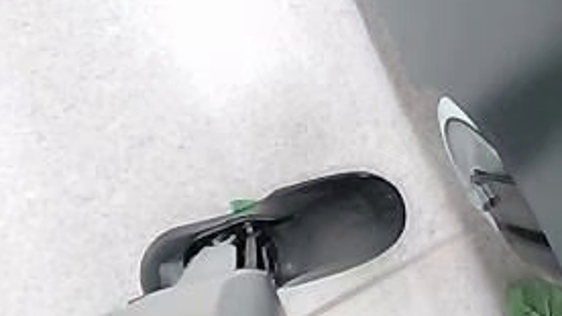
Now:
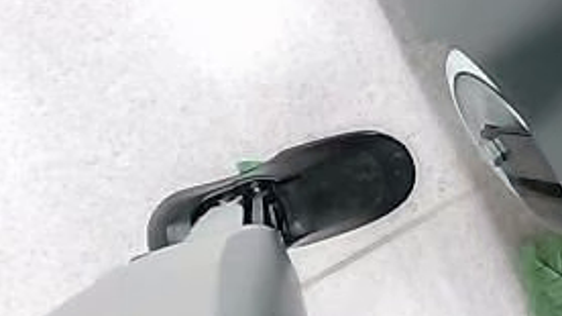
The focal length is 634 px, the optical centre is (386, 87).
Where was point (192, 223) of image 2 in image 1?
[185, 262]
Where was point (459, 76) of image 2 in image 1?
[449, 121]
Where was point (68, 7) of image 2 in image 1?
[72, 45]
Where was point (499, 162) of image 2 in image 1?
[488, 207]
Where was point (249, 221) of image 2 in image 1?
[242, 262]
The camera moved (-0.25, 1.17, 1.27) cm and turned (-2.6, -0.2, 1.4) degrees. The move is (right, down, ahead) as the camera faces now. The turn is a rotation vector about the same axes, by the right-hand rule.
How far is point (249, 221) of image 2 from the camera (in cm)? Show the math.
In image 1: (242, 262)
Lens distortion: small
Corrected for the turn = (242, 262) rotated by (2.6, 0.2, -1.4) degrees = (250, 235)
Disparity in y = 235 - 221 = 14 px
Pixels from centre = 235 - 87 = 148 px
Depth = (focal length · move down - pixels from centre · move ahead) / disparity = (634 · 1.17 - 148 · 1.27) / 14 = (741.78 - 187.96) / 14 = 553.82 / 14 = 39.6 cm
